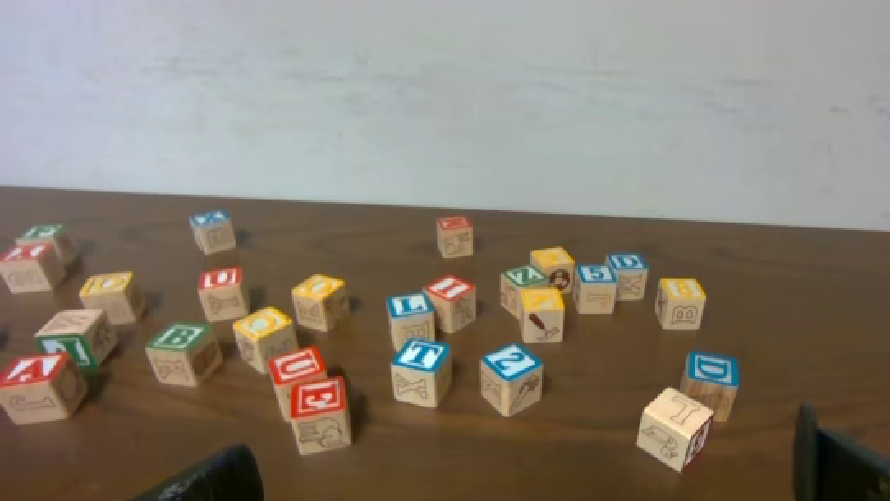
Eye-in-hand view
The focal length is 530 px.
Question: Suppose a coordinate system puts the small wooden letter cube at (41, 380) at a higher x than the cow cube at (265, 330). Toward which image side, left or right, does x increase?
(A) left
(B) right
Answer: (A) left

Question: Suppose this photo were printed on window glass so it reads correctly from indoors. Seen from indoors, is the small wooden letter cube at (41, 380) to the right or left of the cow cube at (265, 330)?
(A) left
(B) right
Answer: (A) left

